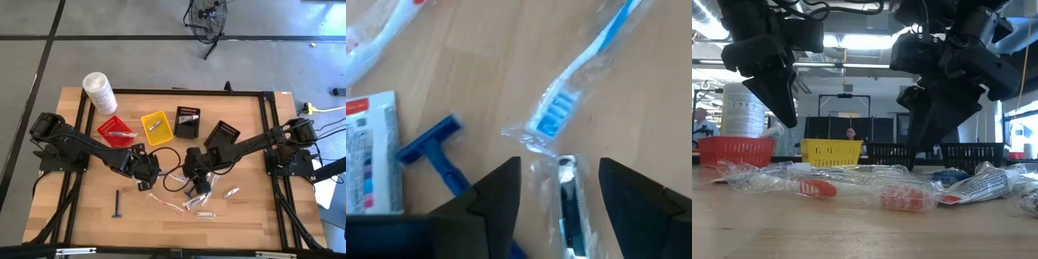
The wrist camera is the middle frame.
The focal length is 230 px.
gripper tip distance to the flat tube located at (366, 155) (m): 0.115
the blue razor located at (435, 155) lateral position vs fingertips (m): left 0.073
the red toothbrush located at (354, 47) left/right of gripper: left
